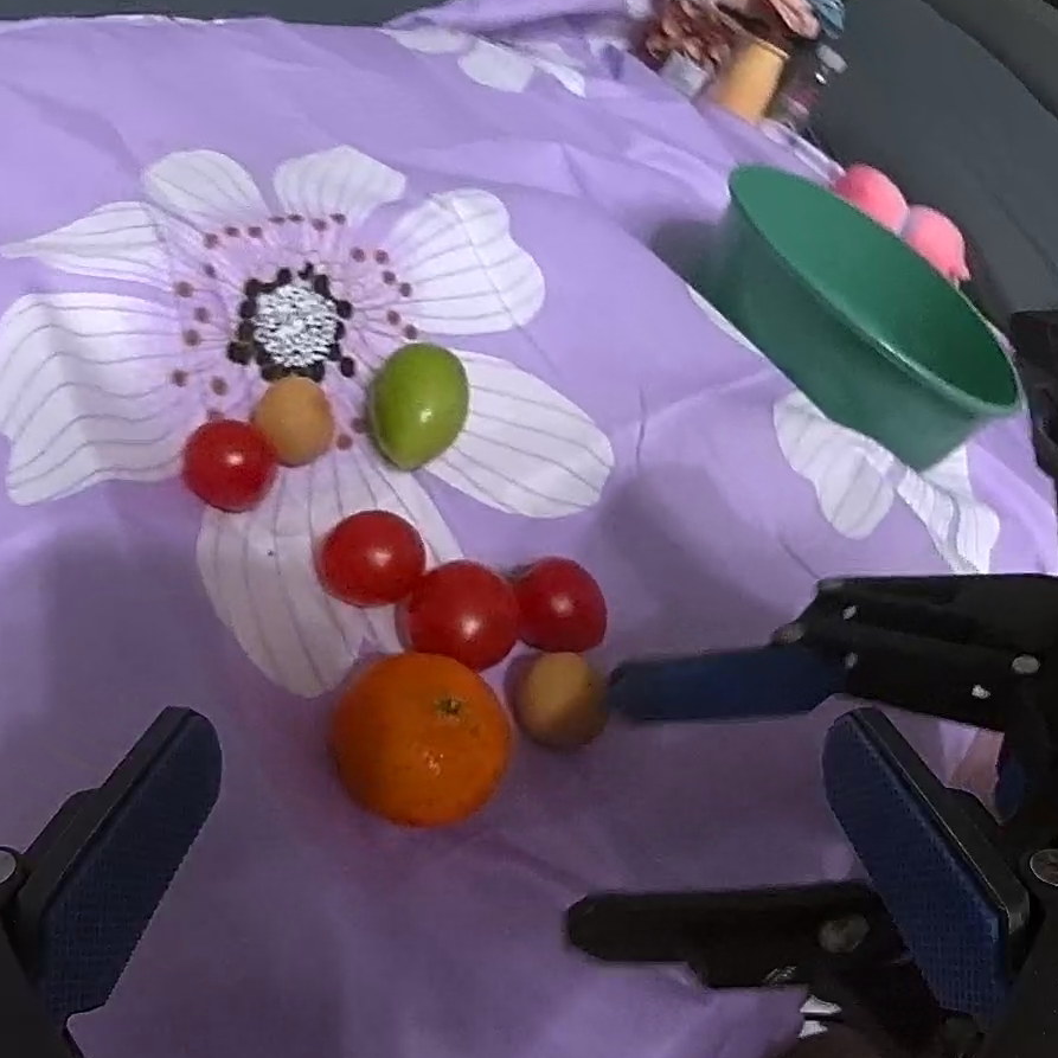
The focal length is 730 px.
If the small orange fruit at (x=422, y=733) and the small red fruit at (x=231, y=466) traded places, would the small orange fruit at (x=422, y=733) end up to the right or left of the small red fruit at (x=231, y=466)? Left
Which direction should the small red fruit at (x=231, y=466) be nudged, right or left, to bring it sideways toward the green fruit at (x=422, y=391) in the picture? Right
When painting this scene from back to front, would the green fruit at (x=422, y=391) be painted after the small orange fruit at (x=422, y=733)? No
